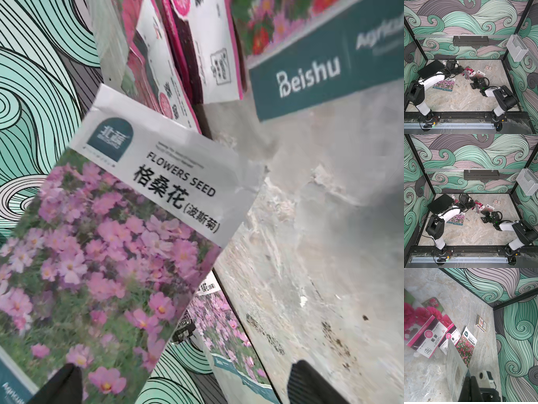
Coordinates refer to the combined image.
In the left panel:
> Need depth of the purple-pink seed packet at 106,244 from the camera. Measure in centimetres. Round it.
14 cm
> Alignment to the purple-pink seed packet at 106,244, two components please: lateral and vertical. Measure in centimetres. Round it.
4 cm left, 2 cm up
